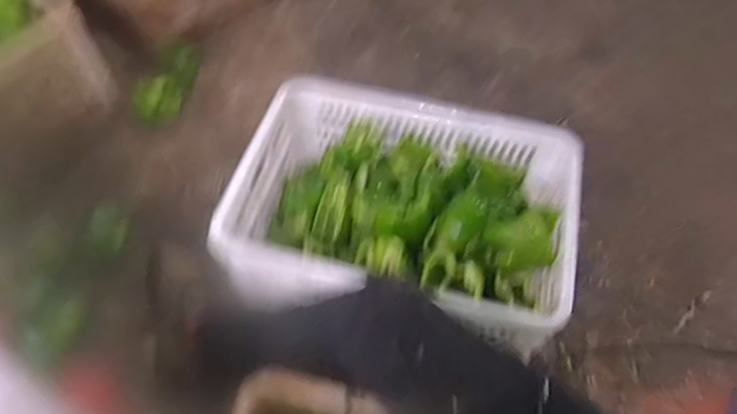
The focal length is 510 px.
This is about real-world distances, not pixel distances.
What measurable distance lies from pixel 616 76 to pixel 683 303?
514 mm

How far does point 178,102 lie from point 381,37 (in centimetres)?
59.3

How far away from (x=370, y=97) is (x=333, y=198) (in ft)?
0.659

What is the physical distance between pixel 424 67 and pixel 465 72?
0.118 m

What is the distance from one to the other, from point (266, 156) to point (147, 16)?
753 mm

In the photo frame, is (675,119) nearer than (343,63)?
Yes

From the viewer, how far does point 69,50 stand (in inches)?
43.68

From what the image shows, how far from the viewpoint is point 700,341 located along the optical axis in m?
1.000

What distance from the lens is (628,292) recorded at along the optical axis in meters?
1.089

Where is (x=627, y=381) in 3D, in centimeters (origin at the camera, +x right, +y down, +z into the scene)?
(49.2, 33.1, 97.4)

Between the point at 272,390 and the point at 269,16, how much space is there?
116.8 cm

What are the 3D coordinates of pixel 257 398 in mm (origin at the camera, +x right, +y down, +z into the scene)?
(-138, 236, 633)

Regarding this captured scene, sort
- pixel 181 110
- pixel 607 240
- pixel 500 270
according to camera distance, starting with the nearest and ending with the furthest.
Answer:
1. pixel 500 270
2. pixel 607 240
3. pixel 181 110

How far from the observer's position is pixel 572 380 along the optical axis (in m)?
0.937

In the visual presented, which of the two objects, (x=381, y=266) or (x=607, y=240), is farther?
(x=607, y=240)

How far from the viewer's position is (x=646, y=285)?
107.0cm

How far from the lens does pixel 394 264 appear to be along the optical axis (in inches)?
32.55

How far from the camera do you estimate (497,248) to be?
812 mm

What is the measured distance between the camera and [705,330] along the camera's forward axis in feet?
3.286

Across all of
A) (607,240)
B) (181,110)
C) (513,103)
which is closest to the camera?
(607,240)

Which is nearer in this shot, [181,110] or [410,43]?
[181,110]

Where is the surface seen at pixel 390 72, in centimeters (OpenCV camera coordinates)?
(6.3, -38.9, 147.7)

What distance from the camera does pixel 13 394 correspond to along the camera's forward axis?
0.537 metres
